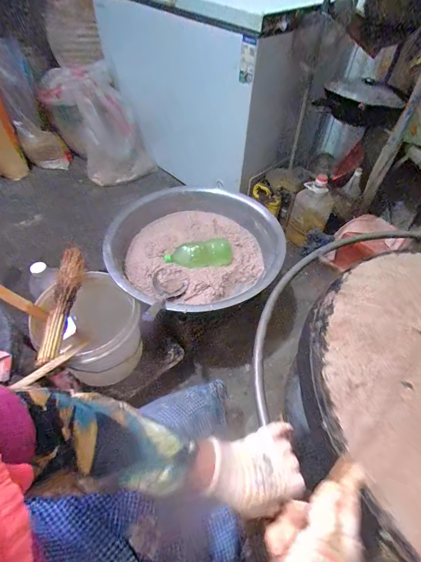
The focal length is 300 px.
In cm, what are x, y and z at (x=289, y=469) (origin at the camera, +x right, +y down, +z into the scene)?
(11.1, 26.4, 41.6)

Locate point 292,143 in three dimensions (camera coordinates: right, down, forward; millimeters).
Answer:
(371, -624, 1349)

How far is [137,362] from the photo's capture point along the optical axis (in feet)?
2.93

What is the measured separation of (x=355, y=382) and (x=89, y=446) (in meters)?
0.40

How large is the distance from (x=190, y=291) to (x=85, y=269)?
303 mm

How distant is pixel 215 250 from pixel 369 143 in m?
0.80

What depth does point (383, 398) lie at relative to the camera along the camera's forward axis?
1.553 feet

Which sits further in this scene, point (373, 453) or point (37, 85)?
point (37, 85)

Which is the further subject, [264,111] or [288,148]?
[288,148]

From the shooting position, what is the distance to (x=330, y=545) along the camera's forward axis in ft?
0.95

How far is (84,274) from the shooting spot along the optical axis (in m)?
0.85

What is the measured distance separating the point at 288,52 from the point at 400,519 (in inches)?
50.13

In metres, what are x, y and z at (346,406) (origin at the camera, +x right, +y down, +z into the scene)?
(0.214, 0.197, 0.466)

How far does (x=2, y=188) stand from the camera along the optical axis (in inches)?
88.74

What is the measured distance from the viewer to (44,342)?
681mm

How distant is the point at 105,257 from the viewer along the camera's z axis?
0.91 metres

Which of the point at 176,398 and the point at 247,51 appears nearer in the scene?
the point at 176,398

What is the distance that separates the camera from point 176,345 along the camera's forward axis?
3.131 feet

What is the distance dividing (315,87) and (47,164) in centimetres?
209.1

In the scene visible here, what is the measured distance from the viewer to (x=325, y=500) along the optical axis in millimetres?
320

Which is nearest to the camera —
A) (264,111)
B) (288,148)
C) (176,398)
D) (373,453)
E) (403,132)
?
(373,453)

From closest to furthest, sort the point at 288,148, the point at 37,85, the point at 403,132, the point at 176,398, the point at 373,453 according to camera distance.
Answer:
1. the point at 373,453
2. the point at 176,398
3. the point at 403,132
4. the point at 288,148
5. the point at 37,85
